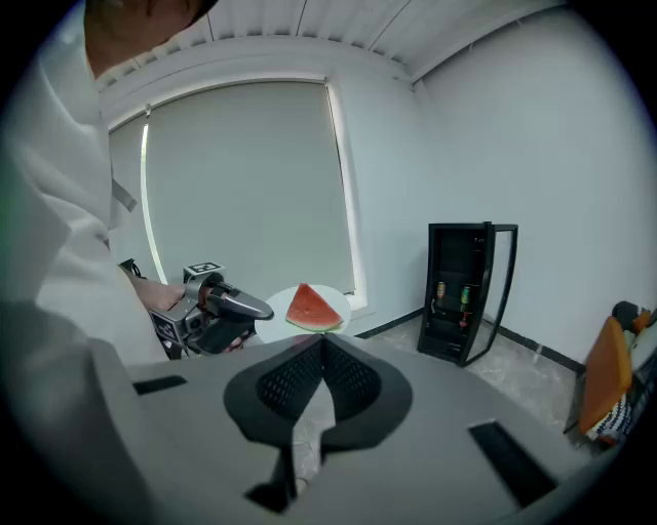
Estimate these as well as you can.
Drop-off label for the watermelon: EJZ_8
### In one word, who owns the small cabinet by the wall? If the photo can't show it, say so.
Unknown

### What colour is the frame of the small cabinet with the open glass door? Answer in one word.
Black

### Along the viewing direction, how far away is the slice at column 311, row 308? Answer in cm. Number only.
20.6

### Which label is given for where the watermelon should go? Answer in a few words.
Label EJZ_8

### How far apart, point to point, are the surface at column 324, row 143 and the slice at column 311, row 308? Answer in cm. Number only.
139.7

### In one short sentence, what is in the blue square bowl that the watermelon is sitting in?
The watermelon is on a round white surface, not in a blue square bowl.

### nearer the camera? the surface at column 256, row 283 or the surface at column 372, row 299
surface at column 256, row 283

